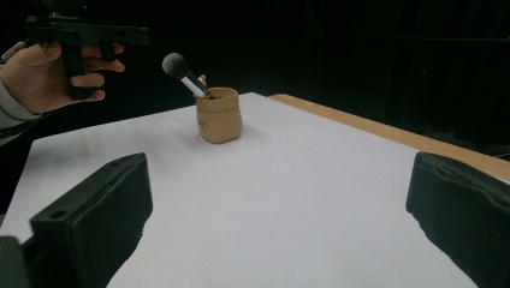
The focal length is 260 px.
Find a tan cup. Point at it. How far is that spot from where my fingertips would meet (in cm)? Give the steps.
Where the fingertips would meet: at (275, 159), depth ≈ 11.2 cm
Tan cup: at (218, 111), depth ≈ 41.5 cm
Ahead = object depth - fingertip depth = 41.5 - 11.2 = 30.3 cm
Right of the fingertips ≈ -6.6 cm
Down from the fingertips ≈ -5.9 cm
Total distance = √(ahead² + right² + down²) = √(30.3² + (-6.6)² + (-5.9)²) = 31.6 cm
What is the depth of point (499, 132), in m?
1.636
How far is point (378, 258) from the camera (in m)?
0.218
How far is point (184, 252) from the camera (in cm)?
23.4
